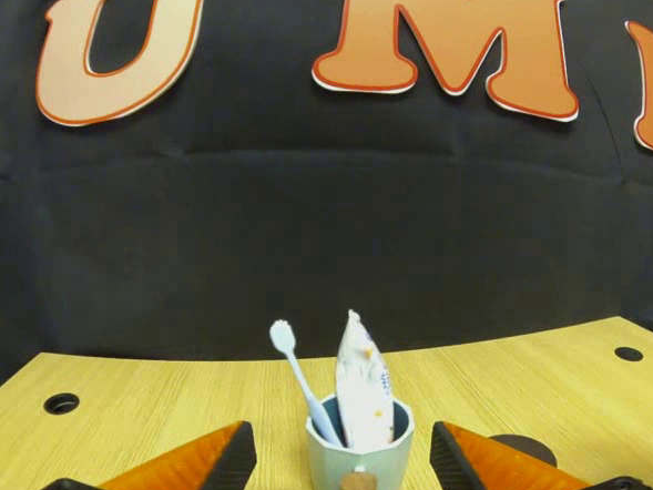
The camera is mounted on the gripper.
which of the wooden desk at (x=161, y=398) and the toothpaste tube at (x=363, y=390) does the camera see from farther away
the wooden desk
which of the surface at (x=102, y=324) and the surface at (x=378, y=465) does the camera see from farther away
the surface at (x=102, y=324)
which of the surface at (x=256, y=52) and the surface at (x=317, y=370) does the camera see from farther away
the surface at (x=317, y=370)
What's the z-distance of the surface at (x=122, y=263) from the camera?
around 0.437m
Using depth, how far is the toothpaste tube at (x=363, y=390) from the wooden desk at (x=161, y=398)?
around 0.329m
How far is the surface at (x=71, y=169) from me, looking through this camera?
around 0.389m
